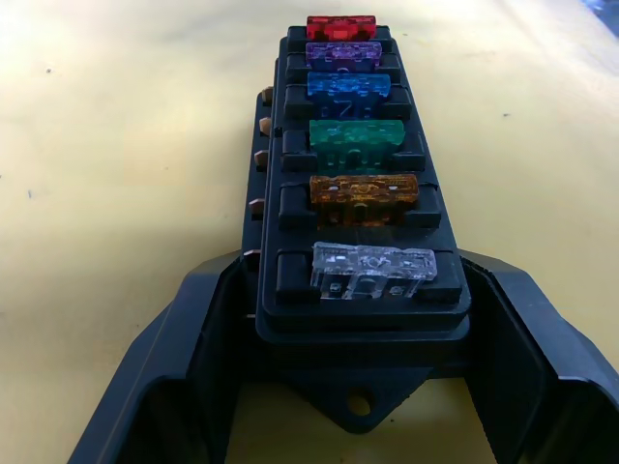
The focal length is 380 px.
Input: What distance separates pixel (160,277) from pixel (462,113)?
(1) 0.029 m
(2) 0.061 m
(3) 0.127 m
Output: 3
Input: What distance separates pixel (163,211) from the black fuse box at (361,306)?
(1) 0.146 m
(2) 0.034 m
(3) 0.016 m
(4) 0.070 m
Output: 4
Input: What distance separates pixel (419,409) from pixel (26,198)?
(1) 0.069 m
(2) 0.119 m
Output: 2
Input: What distance separates pixel (510,326) from pixel (419,188)?
(1) 0.021 m
(2) 0.033 m
(3) 0.008 m
(4) 0.013 m
Output: 2
